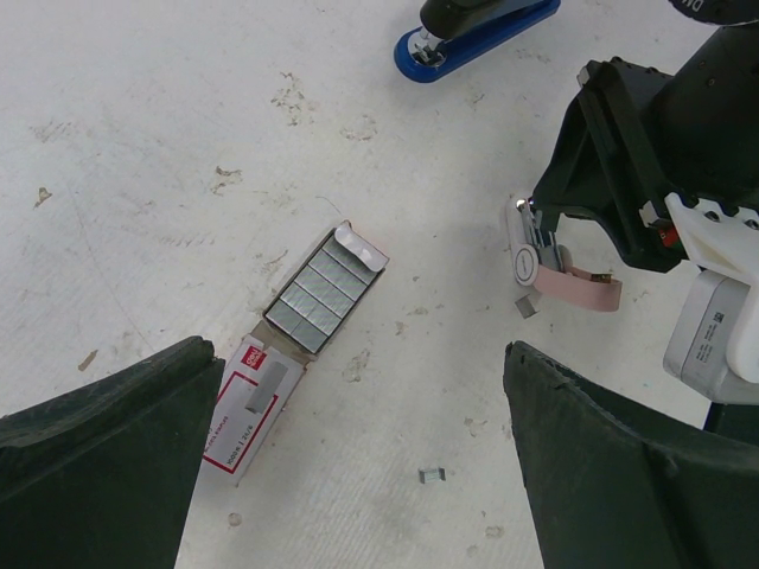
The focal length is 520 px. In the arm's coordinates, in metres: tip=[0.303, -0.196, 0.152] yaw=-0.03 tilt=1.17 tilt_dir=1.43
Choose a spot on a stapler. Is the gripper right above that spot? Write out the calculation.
Stapler: pixel (467, 26)
Spot straight below the gripper: (299, 387)
Error right in the picture ≈ 0.085 m
Error up in the picture ≈ 0.219 m
Picture right, in the arm's axes = (cos(yaw), sin(yaw)) = (cos(-0.03), sin(-0.03)) = (1.000, -0.030)
Picture up, in the arm's axes = (-sin(yaw), cos(yaw)) = (0.030, 1.000)
Move = error right × picture right + error up × picture up = 0.085 × (1.000, -0.030) + 0.219 × (0.030, 1.000) = (0.092, 0.216) m
Goal = tip + move = (0.303, -0.196) + (0.092, 0.216) = (0.395, 0.020) m
Distance to move = √(0.092² + 0.216²) = 0.235 m
Lined up (within 0.02 m)? 0.235 ≥ 0.02, so no
